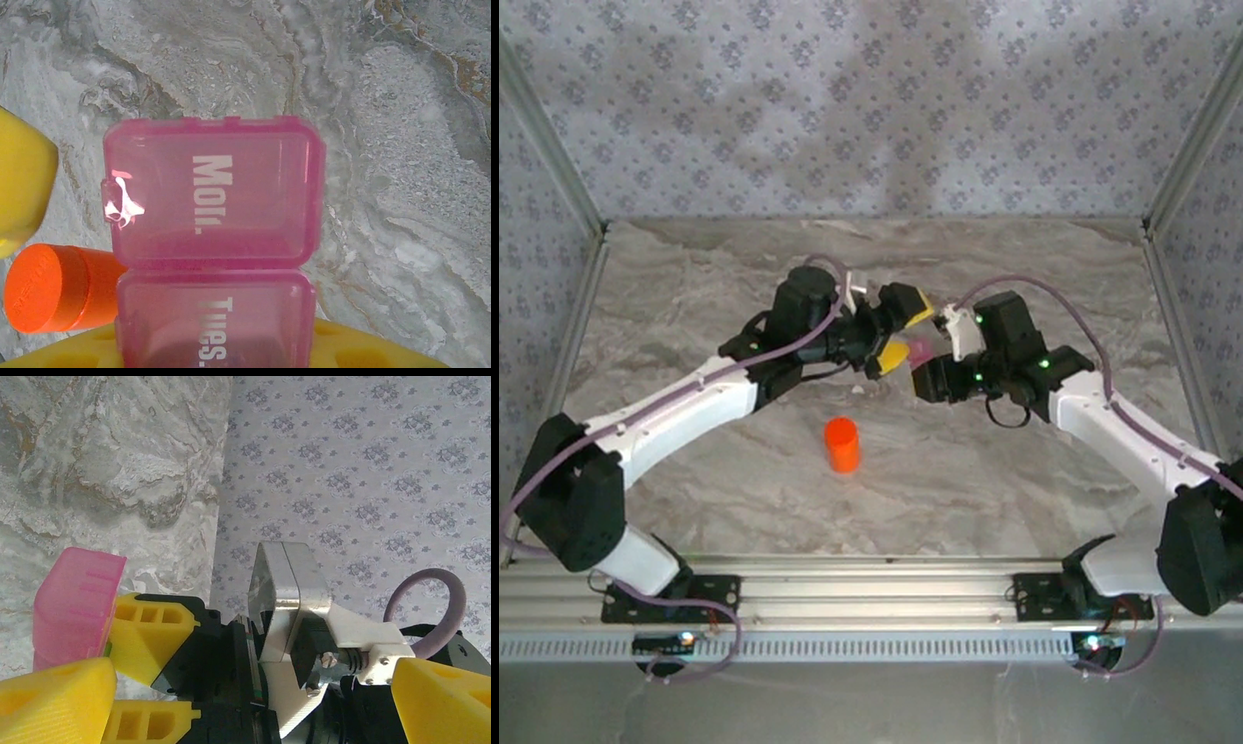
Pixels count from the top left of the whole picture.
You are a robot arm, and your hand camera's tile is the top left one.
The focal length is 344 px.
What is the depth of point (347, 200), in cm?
23.1
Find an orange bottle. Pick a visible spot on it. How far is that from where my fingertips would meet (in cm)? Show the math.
Where the fingertips would meet: pixel (215, 333), depth ≈ 9.3 cm
Orange bottle: pixel (61, 287), depth ≈ 18.4 cm
Forward = object depth - fingertip depth = 18.4 - 9.3 = 9.1 cm
Right of the fingertips ≈ -8.2 cm
Down from the fingertips ≈ 1.0 cm
Total distance = sqrt(forward^2 + right^2 + down^2) = sqrt(9.1^2 + (-8.2)^2 + 1.0^2) = 12.3 cm
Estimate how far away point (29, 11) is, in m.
0.48
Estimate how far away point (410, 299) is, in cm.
20.2
